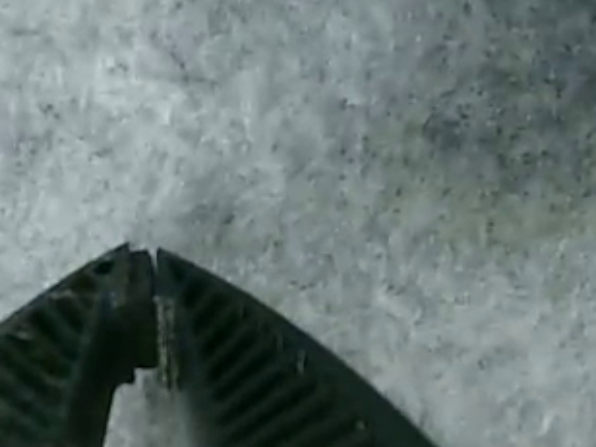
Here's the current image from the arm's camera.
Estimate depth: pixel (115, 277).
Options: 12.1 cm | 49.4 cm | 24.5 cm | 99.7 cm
12.1 cm
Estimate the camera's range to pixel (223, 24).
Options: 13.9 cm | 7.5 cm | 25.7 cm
13.9 cm
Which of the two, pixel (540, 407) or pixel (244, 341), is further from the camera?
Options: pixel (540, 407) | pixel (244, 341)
pixel (540, 407)
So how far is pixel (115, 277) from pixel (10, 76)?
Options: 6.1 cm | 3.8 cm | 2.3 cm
3.8 cm
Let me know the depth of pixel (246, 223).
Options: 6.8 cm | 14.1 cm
14.1 cm
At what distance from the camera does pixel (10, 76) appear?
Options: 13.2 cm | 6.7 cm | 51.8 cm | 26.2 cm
13.2 cm
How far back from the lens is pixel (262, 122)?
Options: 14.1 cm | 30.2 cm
14.1 cm
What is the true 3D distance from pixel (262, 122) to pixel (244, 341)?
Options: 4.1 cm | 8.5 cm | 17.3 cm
4.1 cm
